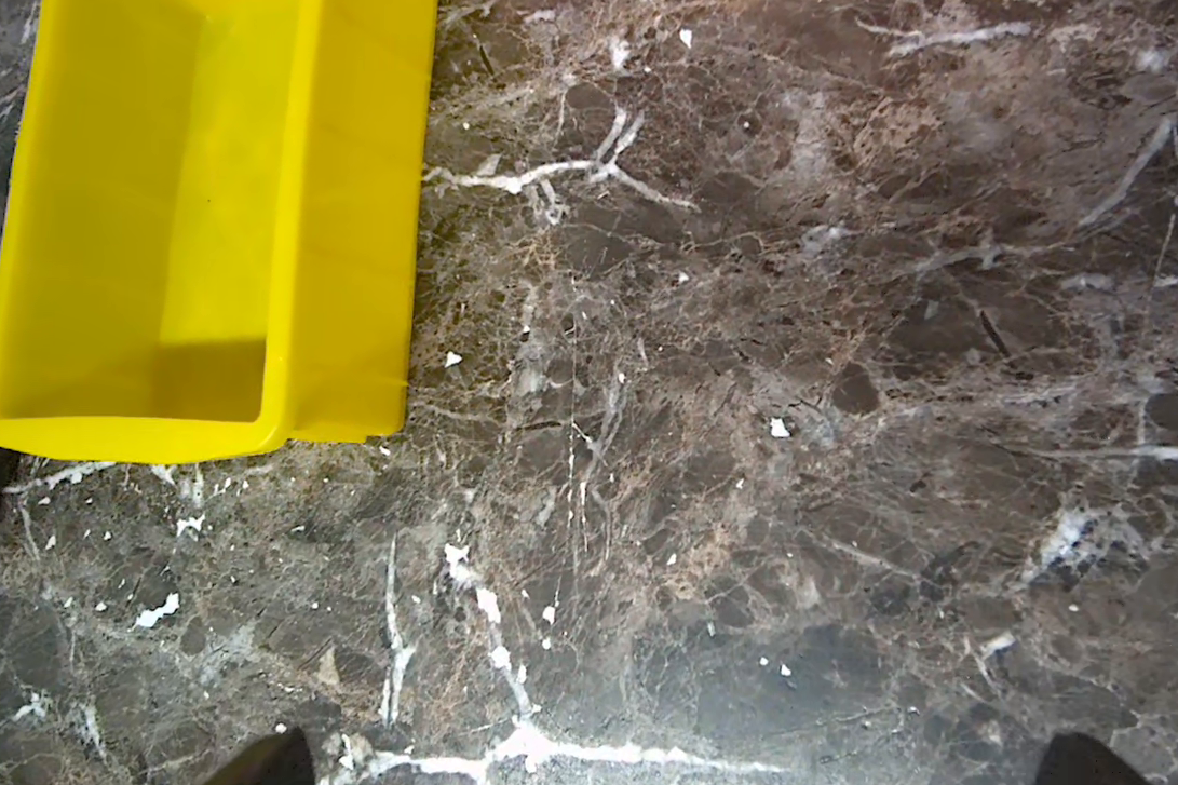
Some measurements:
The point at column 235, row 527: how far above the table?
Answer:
0.0 inches
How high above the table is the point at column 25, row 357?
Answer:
2.6 inches
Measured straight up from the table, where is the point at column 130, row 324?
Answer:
1.1 inches
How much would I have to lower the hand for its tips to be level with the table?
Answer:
6.6 inches
